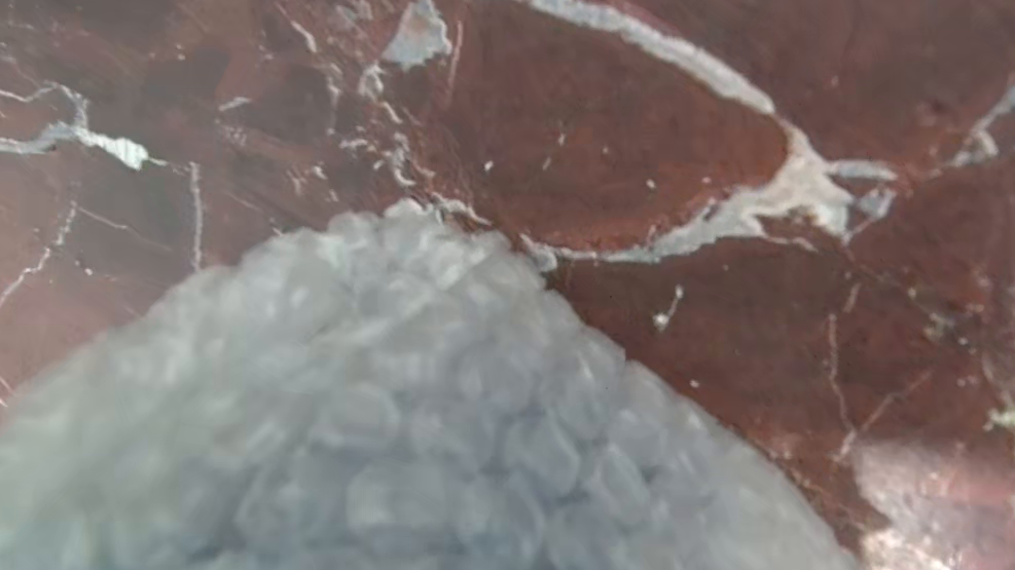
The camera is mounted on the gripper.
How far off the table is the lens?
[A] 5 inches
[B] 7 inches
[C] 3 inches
[A] 5 inches

